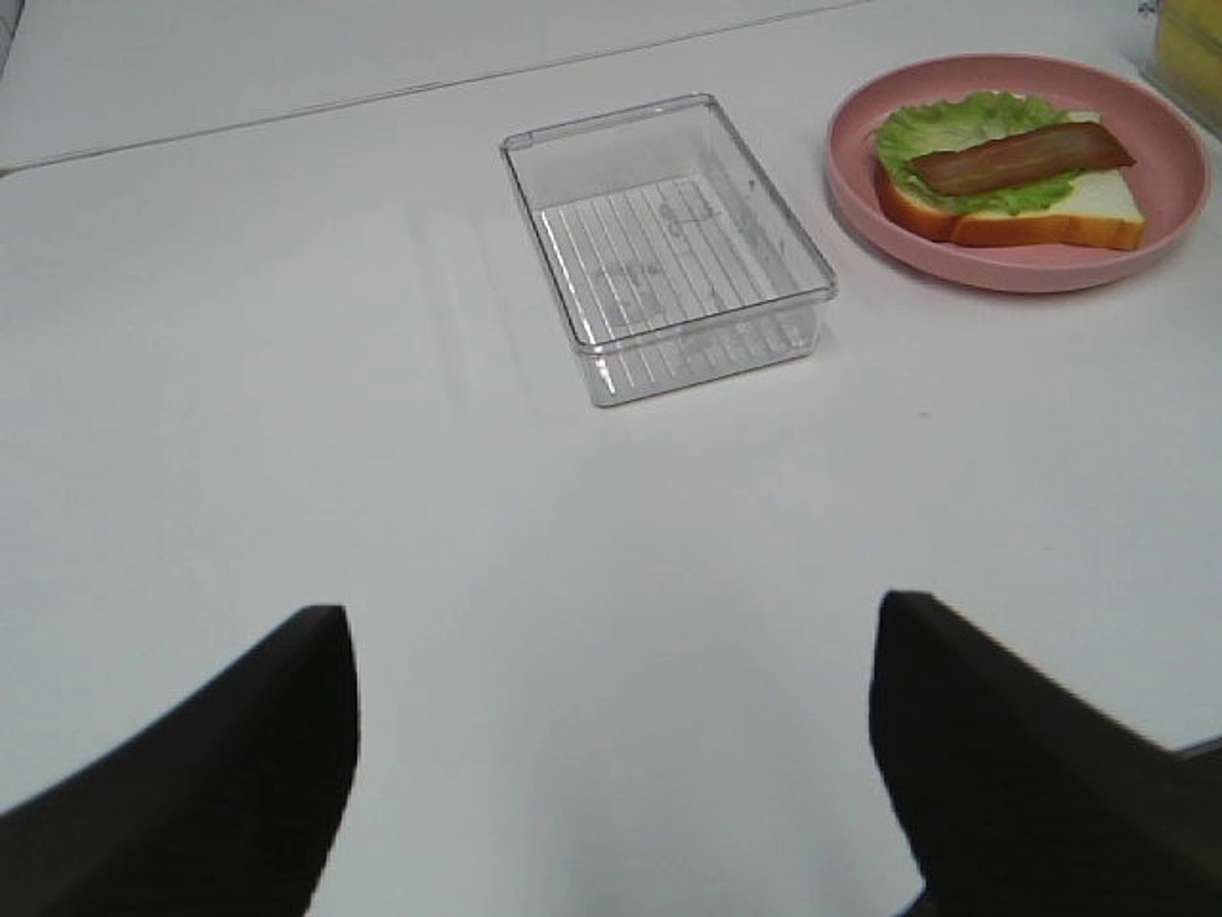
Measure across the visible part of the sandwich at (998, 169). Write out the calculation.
Actual size ≈ 13.3 cm
Edge pixels: (876, 166), (1120, 172)
Size in pixels = √((1120 - 876)² + (172 - 166)²) = 244 px
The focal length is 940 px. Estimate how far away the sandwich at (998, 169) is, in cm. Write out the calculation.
Distance from the camera = focal length × actual size / size in pixels = 940 × 13.3 / 244 = 51.2 cm
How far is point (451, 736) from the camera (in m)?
0.370
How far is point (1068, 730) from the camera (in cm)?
8.4
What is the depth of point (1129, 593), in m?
0.393
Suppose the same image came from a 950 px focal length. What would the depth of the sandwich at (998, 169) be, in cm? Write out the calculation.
Distance from the camera = focal length × actual size / size in pixels = 950 × 13.3 / 244 = 51.8 cm
